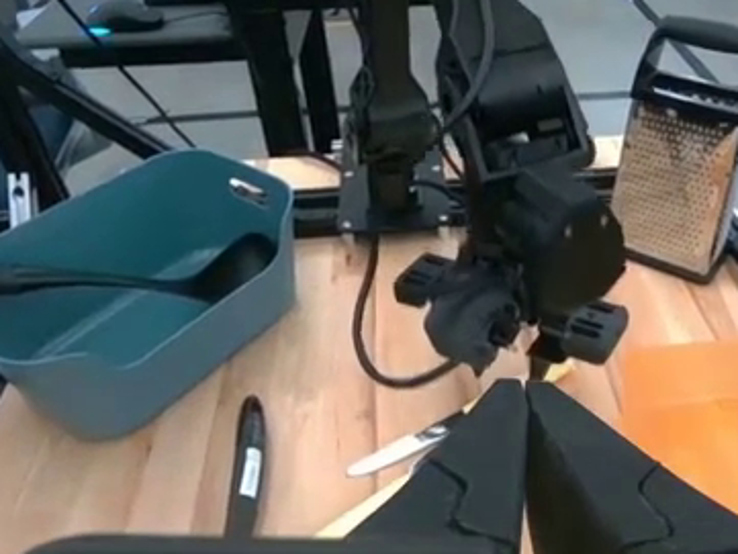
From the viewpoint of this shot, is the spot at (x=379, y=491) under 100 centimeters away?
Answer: yes
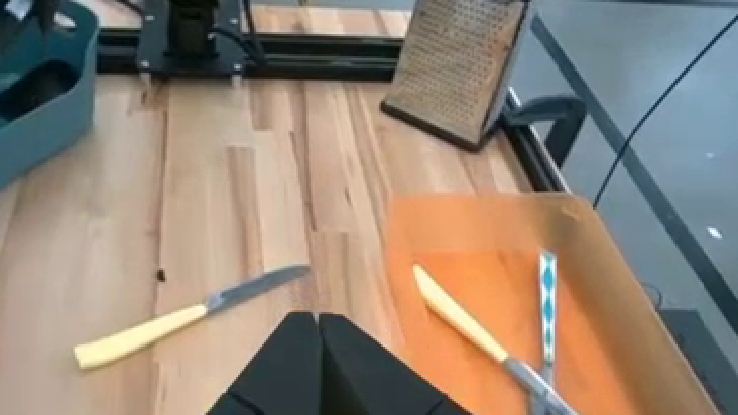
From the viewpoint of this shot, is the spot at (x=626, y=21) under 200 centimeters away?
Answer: no
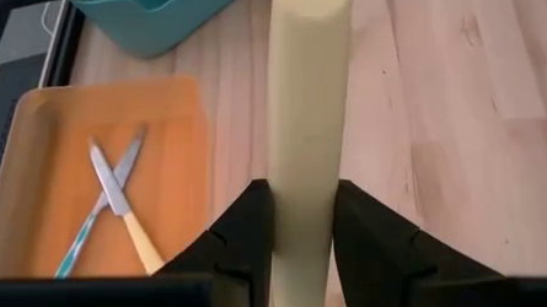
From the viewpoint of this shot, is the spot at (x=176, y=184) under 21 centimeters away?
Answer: no
